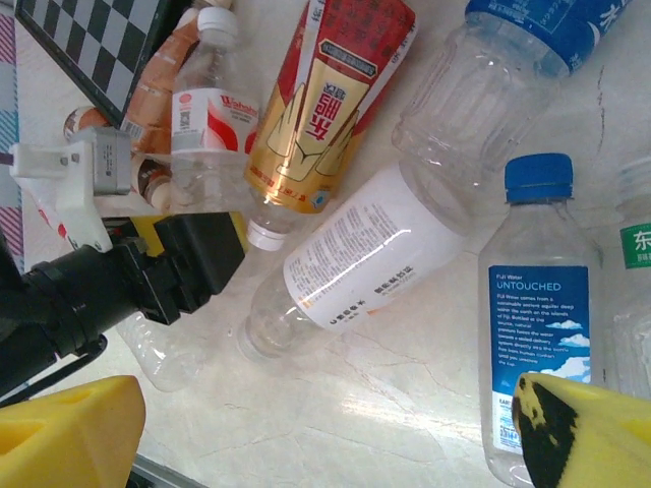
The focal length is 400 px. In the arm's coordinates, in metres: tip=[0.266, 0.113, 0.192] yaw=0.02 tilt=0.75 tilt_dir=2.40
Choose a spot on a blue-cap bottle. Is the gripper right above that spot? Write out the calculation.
Blue-cap bottle: pixel (539, 325)
Going straight down, the gripper lands at: (474, 318)
Gap right in the image ≈ 0.031 m
Gap up in the image ≈ 0.000 m
Image right, in the arm's axes = (cos(yaw), sin(yaw)) = (cos(0.02), sin(0.02)) = (1.000, 0.020)
Image up, in the arm's axes = (-sin(yaw), cos(yaw)) = (-0.020, 1.000)
Move = gap right × image right + gap up × image up = 0.031 × (1.000, 0.020) + 0.000 × (-0.020, 1.000) = (0.031, 0.001) m
Target = tip + move = (0.266, 0.113) + (0.031, 0.001) = (0.297, 0.114) m
Length of the move = √(0.031² + 0.001²) = 0.031 m
Lined up (within 0.02 m)? 0.031 ≥ 0.02, so no
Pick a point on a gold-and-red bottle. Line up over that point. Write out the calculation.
Gold-and-red bottle: pixel (326, 102)
Going straight down, the gripper lands at: (474, 318)
Gap right in the image ≈ -0.077 m
Gap up in the image ≈ 0.126 m
Image right, in the arm's axes = (cos(yaw), sin(yaw)) = (cos(0.02), sin(0.02)) = (1.000, 0.020)
Image up, in the arm's axes = (-sin(yaw), cos(yaw)) = (-0.020, 1.000)
Move = gap right × image right + gap up × image up = -0.077 × (1.000, 0.020) + 0.126 × (-0.020, 1.000) = (-0.080, 0.124) m
Target = tip + move = (0.266, 0.113) + (-0.080, 0.124) = (0.186, 0.237) m
Length of the move = √((-0.080)² + 0.124²) = 0.148 m
Already lined up (within 0.02 m)? 0.148 ≥ 0.02, so no
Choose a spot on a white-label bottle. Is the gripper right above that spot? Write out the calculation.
White-label bottle: pixel (356, 259)
Going straight down, the gripper lands at: (474, 318)
Gap right in the image ≈ -0.056 m
Gap up in the image ≈ 0.031 m
Image right, in the arm's axes = (cos(yaw), sin(yaw)) = (cos(0.02), sin(0.02)) = (1.000, 0.020)
Image up, in the arm's axes = (-sin(yaw), cos(yaw)) = (-0.020, 1.000)
Move = gap right × image right + gap up × image up = -0.056 × (1.000, 0.020) + 0.031 × (-0.020, 1.000) = (-0.057, 0.030) m
Target = tip + move = (0.266, 0.113) + (-0.057, 0.030) = (0.209, 0.143) m
Length of the move = √((-0.057)² + 0.030²) = 0.064 m
Lined up (within 0.02 m)? 0.064 ≥ 0.02, so no
